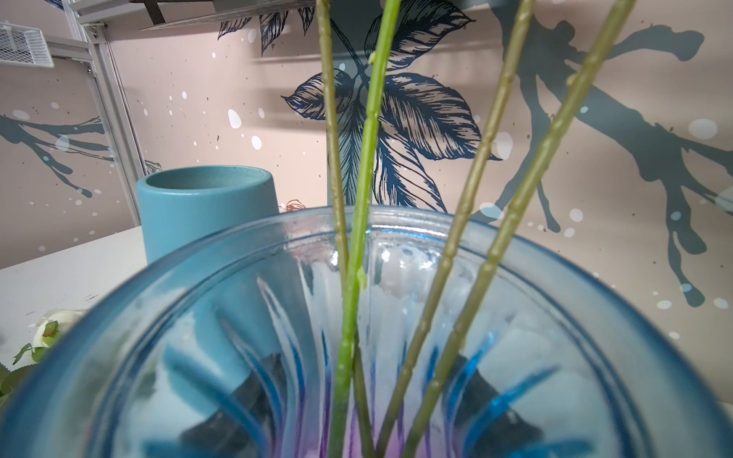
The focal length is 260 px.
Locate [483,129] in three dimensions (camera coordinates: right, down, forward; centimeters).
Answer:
(14.3, -10.8, 31.0)

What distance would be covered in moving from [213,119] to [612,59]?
1.929 ft

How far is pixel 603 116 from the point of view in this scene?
0.259 m

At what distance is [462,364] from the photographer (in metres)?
0.076

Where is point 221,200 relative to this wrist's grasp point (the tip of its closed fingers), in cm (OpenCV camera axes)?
(-7.3, -6.3, 3.9)

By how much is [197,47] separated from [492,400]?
618 millimetres

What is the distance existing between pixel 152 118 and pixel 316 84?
44.5cm

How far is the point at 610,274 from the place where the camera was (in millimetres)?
294

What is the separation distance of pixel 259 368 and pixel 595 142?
1.159ft

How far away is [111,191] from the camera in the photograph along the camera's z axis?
2.031 ft

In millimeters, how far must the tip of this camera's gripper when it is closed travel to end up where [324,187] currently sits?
366

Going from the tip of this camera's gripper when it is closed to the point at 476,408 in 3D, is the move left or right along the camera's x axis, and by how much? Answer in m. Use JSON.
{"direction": "right", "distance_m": 0.031}

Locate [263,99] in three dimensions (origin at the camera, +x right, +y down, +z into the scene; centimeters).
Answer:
(-17.3, -19.9, 43.7)

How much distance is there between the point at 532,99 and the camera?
0.922 ft

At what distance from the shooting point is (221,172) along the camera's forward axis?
0.182 m

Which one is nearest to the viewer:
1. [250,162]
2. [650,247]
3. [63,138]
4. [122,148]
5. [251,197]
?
[251,197]

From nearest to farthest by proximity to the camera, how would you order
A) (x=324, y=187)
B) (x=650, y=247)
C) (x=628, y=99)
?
(x=628, y=99) → (x=650, y=247) → (x=324, y=187)

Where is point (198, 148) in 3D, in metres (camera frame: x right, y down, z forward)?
(-0.351, -0.151, 0.541)

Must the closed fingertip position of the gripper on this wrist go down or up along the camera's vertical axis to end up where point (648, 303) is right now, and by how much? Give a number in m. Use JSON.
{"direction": "down", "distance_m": 0.031}

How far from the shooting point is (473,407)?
69mm

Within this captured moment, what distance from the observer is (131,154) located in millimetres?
624

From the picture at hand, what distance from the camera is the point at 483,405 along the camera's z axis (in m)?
0.069

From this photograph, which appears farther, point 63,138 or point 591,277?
point 63,138

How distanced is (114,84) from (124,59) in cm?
6.3

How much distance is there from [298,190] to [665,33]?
1.512 ft

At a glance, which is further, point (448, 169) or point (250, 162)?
point (250, 162)

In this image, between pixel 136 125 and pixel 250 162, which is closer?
pixel 250 162
